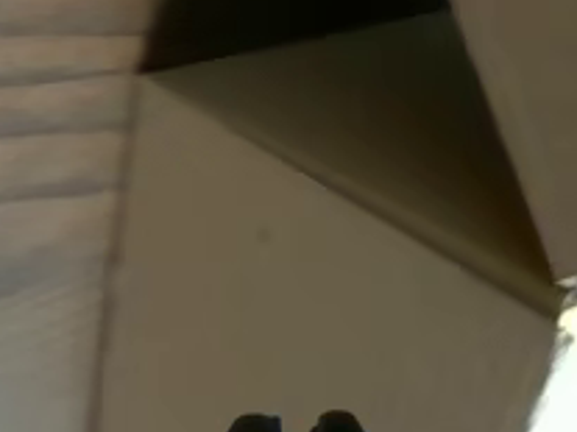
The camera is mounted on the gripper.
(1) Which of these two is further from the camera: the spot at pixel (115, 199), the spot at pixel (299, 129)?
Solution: the spot at pixel (115, 199)
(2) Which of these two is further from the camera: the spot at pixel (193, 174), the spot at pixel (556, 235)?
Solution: the spot at pixel (193, 174)
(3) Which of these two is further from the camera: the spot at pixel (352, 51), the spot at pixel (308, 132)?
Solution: the spot at pixel (352, 51)
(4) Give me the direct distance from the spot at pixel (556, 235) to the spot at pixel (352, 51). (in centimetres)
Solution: 10.0 centimeters
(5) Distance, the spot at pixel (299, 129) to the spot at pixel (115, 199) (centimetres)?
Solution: 5.0 centimeters
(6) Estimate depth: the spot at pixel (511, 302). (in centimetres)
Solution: 14.0 centimeters
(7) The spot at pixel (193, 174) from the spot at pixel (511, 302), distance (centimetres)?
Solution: 7.1 centimeters
